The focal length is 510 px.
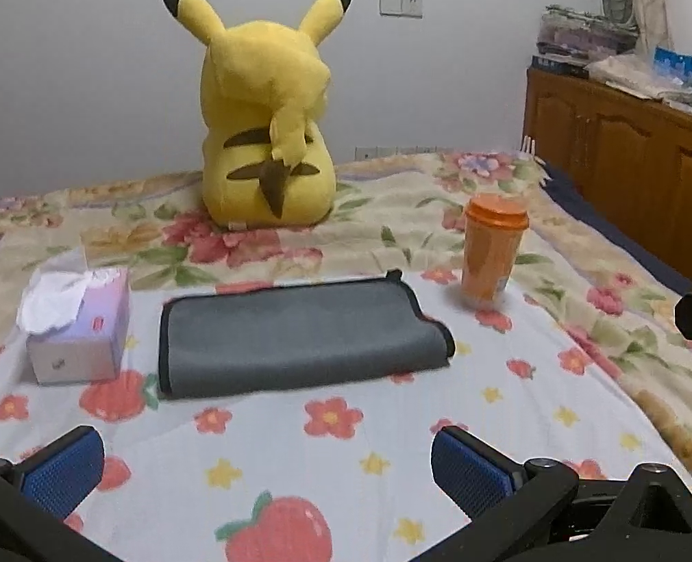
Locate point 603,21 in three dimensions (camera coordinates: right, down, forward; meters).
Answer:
(1.012, -0.987, 1.583)

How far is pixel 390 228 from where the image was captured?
891 mm

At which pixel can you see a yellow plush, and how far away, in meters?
[267, 113], 0.785 meters

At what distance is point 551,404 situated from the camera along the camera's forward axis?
0.48m

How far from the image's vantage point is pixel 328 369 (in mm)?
490

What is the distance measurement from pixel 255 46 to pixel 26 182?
134.7 centimetres

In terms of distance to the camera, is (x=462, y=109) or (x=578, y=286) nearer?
(x=578, y=286)

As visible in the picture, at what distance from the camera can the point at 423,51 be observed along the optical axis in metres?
1.82

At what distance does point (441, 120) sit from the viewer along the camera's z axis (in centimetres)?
197.7

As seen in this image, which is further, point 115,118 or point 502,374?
point 115,118

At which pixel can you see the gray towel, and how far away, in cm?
(301,336), 54.0 cm

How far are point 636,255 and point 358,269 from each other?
0.57 meters

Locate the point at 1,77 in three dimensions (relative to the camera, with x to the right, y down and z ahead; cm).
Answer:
(-117.3, -74.9, 138.5)

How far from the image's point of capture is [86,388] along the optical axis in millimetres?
449

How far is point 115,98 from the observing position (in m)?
1.57

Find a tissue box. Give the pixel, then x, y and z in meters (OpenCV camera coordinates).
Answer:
[79, 329], at (-0.255, 0.045, 0.441)

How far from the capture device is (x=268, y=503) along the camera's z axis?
35.8 cm

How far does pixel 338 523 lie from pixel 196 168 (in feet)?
5.35

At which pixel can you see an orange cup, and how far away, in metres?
(493, 254), 0.600 metres

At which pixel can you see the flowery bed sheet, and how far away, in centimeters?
(336, 456), 40.9 centimeters

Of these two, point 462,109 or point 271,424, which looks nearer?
point 271,424

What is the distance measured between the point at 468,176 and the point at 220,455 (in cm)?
95.1
